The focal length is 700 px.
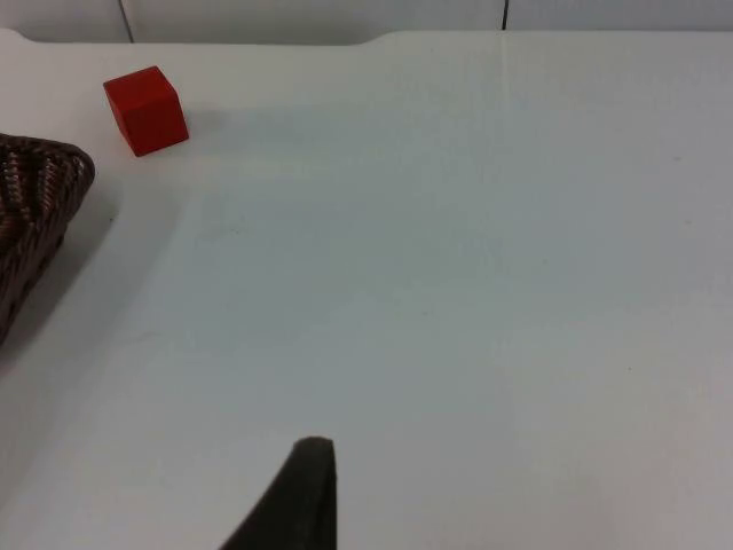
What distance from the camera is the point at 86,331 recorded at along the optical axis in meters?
0.49

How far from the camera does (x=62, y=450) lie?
0.43m

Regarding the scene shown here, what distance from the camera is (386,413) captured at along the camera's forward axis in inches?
17.22

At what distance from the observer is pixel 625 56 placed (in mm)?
686

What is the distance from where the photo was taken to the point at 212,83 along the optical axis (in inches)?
26.74

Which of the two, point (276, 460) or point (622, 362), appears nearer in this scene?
point (276, 460)

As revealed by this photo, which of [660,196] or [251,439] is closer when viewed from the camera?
[251,439]

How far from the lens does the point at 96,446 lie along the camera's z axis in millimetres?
430

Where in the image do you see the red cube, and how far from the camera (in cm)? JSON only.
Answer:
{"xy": [144, 108], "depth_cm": 58.0}

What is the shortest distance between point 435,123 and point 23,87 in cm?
40.0

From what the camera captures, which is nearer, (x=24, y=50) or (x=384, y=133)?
(x=384, y=133)

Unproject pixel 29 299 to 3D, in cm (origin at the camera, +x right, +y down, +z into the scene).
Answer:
(-24.2, 0.3, 50.7)

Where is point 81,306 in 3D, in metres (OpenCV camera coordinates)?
(-0.202, 0.008, 0.502)

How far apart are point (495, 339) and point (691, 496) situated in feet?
0.48

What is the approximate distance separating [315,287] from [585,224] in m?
0.21

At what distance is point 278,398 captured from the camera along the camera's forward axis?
44.7cm

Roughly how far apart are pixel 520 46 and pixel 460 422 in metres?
0.44

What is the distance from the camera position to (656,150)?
0.59 meters
